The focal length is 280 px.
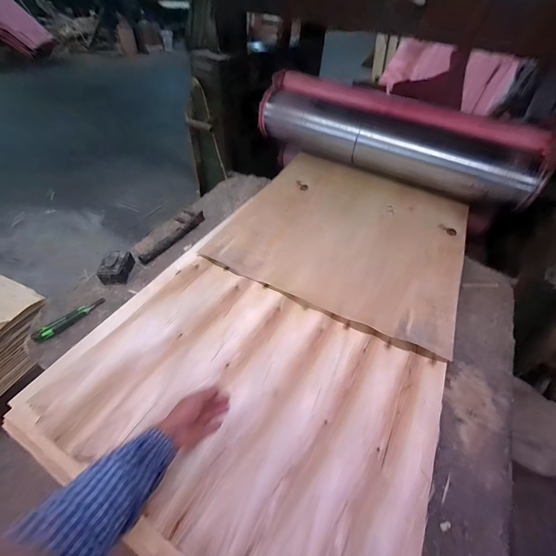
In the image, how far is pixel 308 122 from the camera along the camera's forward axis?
1214mm

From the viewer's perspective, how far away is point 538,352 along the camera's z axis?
1.074 metres

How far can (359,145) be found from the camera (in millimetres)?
1148

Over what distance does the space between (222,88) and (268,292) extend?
92.9 centimetres

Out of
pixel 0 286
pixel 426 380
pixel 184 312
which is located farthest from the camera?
pixel 0 286

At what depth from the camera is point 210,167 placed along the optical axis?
1.424 m

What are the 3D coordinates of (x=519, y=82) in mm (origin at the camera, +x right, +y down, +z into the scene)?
(1442, -1166, 1653)

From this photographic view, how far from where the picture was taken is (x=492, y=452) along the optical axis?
63.1 centimetres

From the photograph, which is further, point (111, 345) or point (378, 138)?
point (378, 138)

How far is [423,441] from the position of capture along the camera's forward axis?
0.568 m

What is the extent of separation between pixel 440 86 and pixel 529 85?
590 mm

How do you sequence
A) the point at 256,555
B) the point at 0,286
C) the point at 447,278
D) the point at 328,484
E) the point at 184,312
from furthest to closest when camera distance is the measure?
the point at 0,286, the point at 447,278, the point at 184,312, the point at 328,484, the point at 256,555

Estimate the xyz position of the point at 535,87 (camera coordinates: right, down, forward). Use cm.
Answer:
(141.3, -104.4, 151.9)

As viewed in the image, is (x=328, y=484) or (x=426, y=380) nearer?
(x=328, y=484)

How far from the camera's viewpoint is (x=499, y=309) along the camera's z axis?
0.897 metres

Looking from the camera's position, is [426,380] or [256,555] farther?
[426,380]

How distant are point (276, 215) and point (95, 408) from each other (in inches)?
31.69

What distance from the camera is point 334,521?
0.487m

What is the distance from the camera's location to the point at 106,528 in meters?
0.366

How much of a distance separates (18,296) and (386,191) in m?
1.723

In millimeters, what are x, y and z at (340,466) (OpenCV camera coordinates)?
(124, 377, 554)

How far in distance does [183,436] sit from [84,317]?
0.519 meters

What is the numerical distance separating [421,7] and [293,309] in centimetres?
94.2
